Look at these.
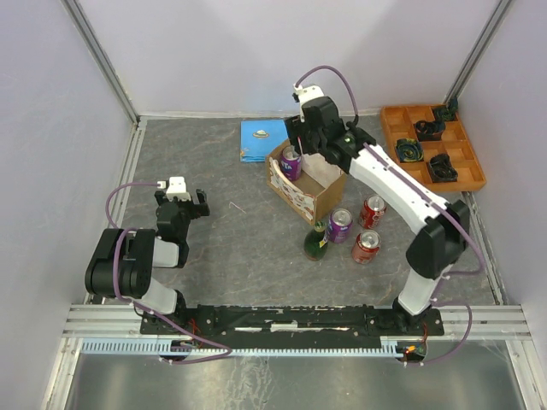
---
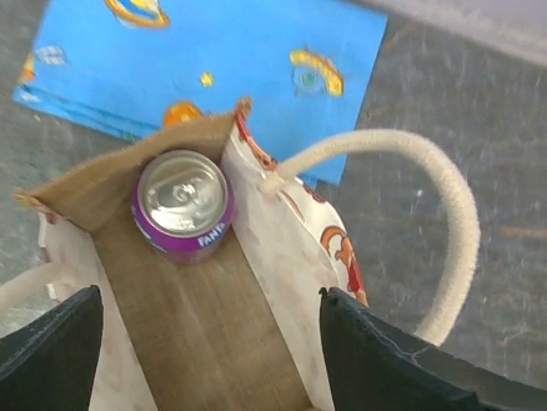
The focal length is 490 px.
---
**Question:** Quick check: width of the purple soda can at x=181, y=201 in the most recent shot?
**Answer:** About 6.3 centimeters across.

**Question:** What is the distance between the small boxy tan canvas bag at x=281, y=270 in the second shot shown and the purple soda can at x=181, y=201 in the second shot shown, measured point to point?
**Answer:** Somewhere around 9.5 centimeters.

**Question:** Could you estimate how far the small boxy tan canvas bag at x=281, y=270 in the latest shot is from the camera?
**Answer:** Estimated at 34.6 centimeters.

